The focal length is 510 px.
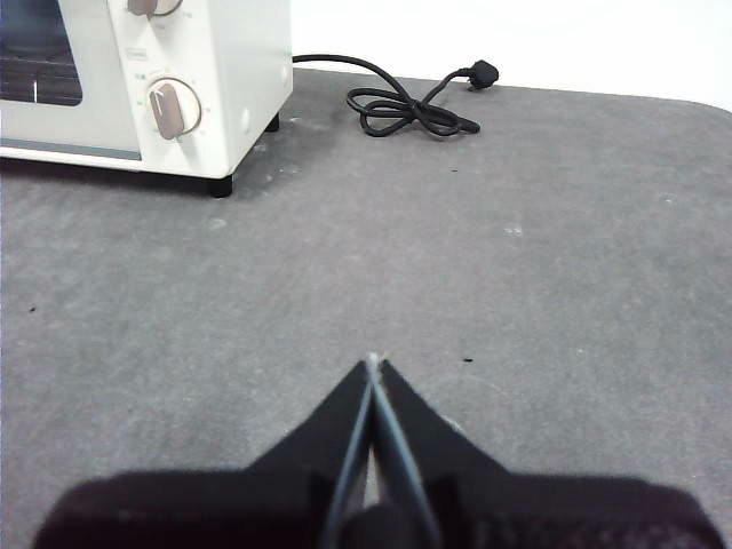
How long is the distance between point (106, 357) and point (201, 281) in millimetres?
74

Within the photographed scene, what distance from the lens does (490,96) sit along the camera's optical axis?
65.6 centimetres

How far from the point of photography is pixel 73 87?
34.7 centimetres

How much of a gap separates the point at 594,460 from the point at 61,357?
267mm

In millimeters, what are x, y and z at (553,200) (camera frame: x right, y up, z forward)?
(152, 62, 441)

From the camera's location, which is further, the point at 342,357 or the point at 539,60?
the point at 539,60

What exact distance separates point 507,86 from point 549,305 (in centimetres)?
46.6

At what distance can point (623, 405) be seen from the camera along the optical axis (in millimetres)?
266

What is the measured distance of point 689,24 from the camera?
63.3 cm

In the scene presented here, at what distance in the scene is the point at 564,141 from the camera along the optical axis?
0.551 meters

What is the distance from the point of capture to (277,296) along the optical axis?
0.317 meters

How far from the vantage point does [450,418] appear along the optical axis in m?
0.252

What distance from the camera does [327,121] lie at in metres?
0.557

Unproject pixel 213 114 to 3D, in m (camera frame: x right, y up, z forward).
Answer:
(-0.108, 0.106, 0.346)

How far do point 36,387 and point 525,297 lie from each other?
0.905 feet

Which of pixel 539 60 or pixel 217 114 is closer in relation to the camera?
pixel 217 114

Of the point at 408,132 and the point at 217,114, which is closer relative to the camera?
the point at 217,114

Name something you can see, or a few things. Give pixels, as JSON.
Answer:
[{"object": "cord", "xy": [412, 109]}]
